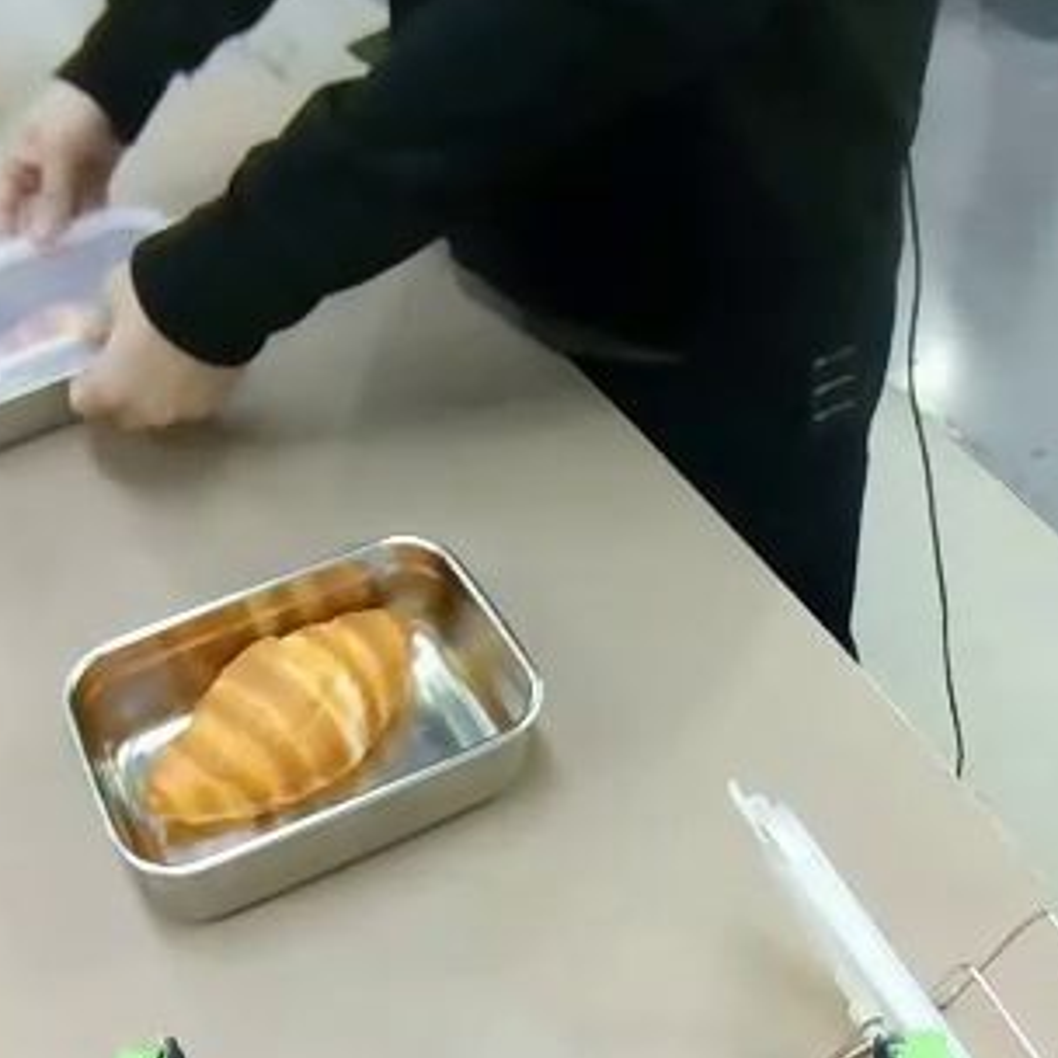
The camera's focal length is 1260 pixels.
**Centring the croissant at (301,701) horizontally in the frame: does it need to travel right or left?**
right

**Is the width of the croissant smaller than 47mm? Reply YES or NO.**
NO

